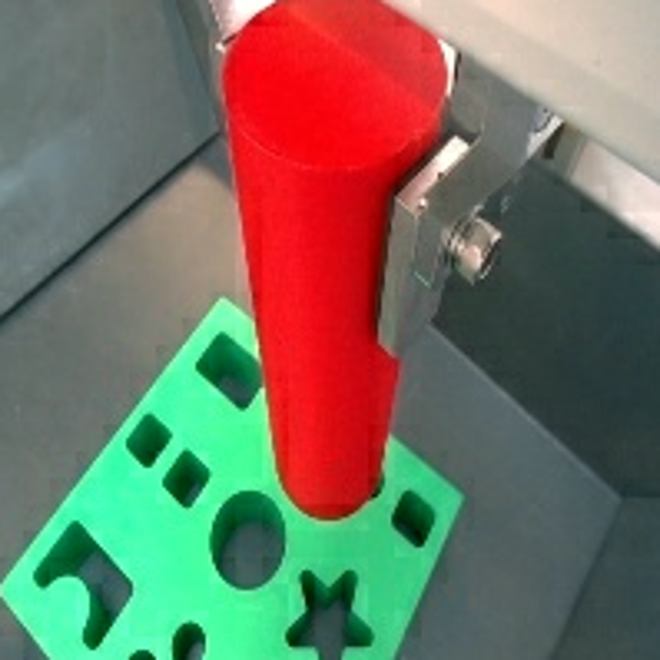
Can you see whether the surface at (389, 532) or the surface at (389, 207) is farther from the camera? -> surface at (389, 532)
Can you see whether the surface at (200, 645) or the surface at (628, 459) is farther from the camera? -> surface at (628, 459)
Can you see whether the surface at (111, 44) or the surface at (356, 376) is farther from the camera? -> surface at (111, 44)
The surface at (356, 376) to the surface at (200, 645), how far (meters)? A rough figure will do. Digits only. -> 0.26
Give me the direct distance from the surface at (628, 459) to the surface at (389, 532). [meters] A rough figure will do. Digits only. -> 0.21
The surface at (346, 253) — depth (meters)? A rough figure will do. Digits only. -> 0.12
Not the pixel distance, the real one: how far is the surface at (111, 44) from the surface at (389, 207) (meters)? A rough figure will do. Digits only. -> 0.51
